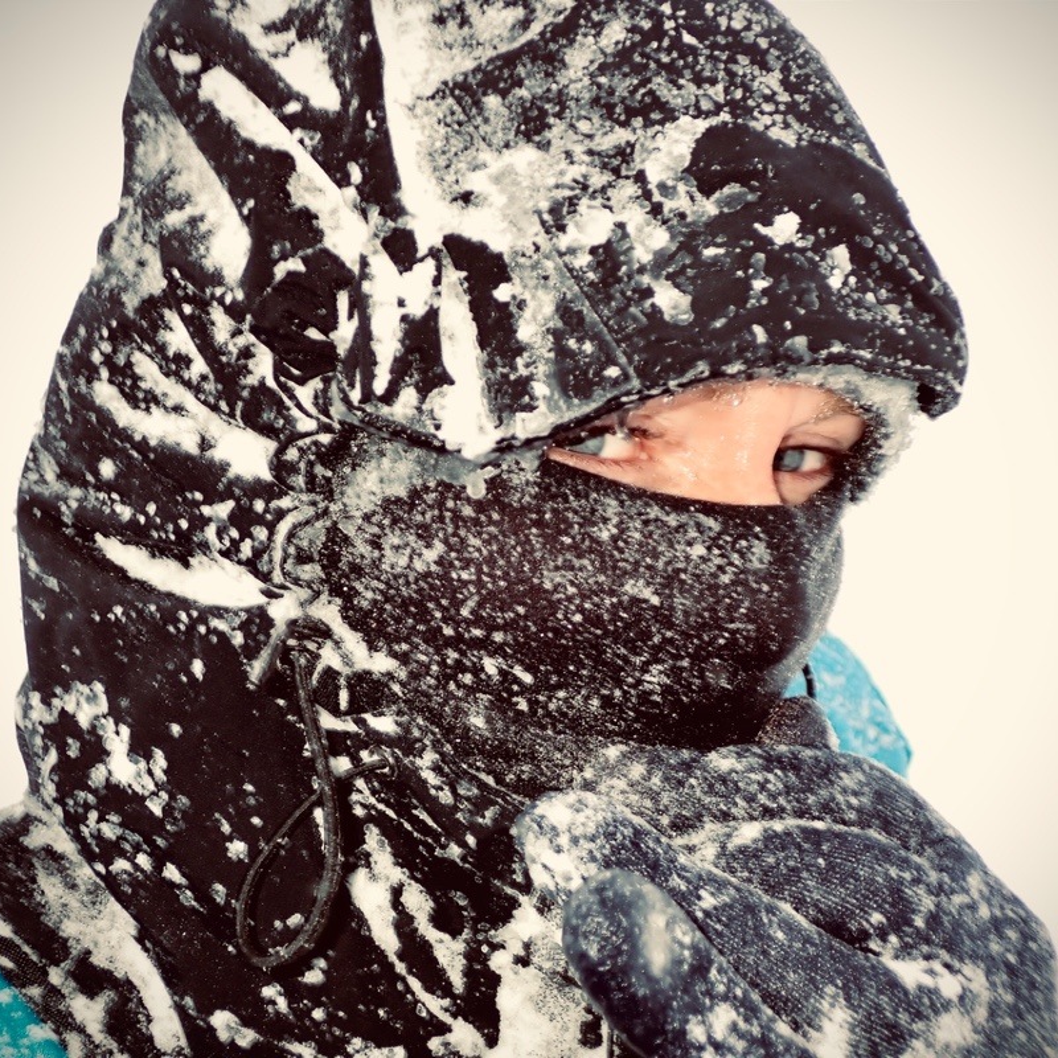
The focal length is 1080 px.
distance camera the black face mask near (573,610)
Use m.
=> 0.306
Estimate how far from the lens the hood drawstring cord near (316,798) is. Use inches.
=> 13.0
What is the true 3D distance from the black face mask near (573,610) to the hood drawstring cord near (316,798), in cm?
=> 10.0
